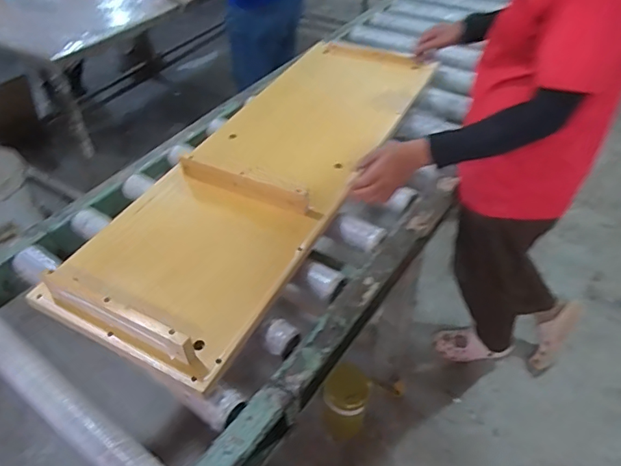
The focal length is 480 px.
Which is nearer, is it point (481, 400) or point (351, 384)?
point (351, 384)

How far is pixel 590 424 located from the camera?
1439mm

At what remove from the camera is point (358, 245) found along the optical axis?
0.965 m

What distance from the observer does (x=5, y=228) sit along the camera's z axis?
1681mm

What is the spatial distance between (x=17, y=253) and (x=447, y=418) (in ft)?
4.111

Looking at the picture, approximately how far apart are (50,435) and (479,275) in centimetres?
123.1

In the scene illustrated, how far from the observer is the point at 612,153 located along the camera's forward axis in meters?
2.320

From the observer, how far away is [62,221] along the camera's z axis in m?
0.997

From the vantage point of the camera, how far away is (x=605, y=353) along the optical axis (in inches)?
66.28

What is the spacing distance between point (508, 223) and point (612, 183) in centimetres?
141.7

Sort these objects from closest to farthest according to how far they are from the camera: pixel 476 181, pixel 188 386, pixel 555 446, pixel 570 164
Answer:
pixel 188 386 → pixel 570 164 → pixel 476 181 → pixel 555 446

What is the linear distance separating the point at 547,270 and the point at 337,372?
3.937 ft

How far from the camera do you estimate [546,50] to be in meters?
0.813

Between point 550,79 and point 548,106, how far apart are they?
1.75 inches

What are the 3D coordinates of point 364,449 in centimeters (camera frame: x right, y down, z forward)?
(15.5, 62.7, 138.7)

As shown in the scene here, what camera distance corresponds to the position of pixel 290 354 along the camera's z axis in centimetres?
78.7

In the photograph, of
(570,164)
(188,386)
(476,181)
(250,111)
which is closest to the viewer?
(188,386)

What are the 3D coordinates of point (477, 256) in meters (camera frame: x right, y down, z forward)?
(0.414, 0.059, 1.220)

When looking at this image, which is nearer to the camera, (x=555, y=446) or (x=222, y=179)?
(x=222, y=179)

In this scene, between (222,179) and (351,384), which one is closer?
(222,179)

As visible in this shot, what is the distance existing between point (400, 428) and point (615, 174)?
1.603m

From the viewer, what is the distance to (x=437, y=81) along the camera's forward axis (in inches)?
58.78

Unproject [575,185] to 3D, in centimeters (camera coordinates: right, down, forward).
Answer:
(55.6, -10.0, 105.0)
